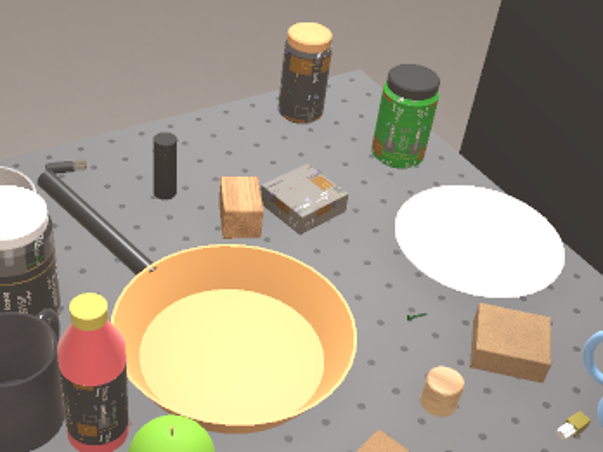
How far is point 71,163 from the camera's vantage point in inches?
43.21

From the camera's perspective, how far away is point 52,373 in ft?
2.502

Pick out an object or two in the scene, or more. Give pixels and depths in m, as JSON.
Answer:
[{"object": "pan", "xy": [224, 328], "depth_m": 0.927}, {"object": "plate", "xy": [479, 241], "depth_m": 1.078}, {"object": "box", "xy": [512, 343], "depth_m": 0.919}, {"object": "jar", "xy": [9, 251], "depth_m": 0.810}]

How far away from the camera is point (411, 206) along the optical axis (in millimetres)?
1098

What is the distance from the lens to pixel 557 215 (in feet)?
4.870

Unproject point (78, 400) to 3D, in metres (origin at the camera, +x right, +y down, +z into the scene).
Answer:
(-0.188, 0.148, 0.748)

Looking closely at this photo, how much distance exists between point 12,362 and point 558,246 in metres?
0.626

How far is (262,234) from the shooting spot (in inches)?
41.44

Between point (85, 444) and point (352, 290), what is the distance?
0.347 meters

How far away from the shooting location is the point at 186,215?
106.4cm

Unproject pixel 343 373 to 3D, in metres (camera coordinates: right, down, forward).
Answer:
(0.039, 0.139, 0.844)

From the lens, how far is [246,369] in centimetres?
88.8

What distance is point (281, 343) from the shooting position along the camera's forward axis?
919mm
